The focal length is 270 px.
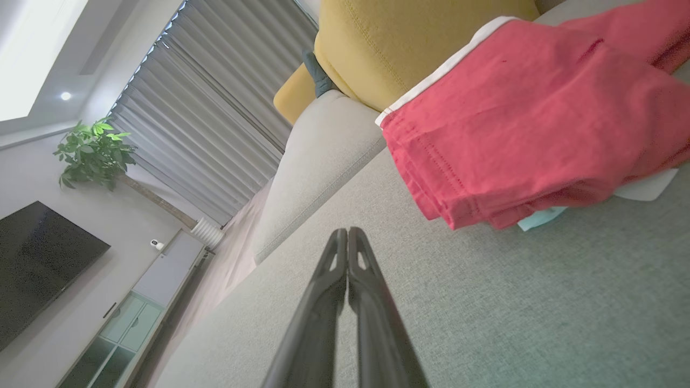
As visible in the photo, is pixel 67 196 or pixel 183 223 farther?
pixel 183 223

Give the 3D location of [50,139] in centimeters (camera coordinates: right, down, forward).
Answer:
(-328.7, -85.0, 278.6)

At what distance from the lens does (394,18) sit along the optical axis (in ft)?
1.523

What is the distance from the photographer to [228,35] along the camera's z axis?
10.350 ft

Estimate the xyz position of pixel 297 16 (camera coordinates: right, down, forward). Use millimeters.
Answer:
(-579, -2397, 3139)

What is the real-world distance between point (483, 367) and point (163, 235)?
377.0 centimetres

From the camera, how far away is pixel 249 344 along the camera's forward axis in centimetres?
32.4

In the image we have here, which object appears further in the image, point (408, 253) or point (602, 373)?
point (408, 253)

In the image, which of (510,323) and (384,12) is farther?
(384,12)

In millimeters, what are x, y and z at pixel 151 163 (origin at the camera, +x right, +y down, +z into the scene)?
(-2750, -737, 3699)

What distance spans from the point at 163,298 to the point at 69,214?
1.280 metres

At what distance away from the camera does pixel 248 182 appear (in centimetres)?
397.7

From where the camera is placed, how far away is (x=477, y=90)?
18.6 centimetres

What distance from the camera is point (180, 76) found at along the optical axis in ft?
10.758

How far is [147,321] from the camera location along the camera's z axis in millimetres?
2117

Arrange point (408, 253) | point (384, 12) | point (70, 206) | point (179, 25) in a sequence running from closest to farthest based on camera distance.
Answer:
point (408, 253) < point (384, 12) < point (70, 206) < point (179, 25)

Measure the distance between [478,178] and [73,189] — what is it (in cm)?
382.4

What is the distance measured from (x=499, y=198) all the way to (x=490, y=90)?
0.086m

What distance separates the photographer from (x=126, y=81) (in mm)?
3169

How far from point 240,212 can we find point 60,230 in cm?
197.8

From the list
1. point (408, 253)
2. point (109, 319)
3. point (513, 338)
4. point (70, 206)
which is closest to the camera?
point (513, 338)

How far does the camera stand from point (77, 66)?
2677mm

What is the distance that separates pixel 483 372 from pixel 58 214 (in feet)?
11.313
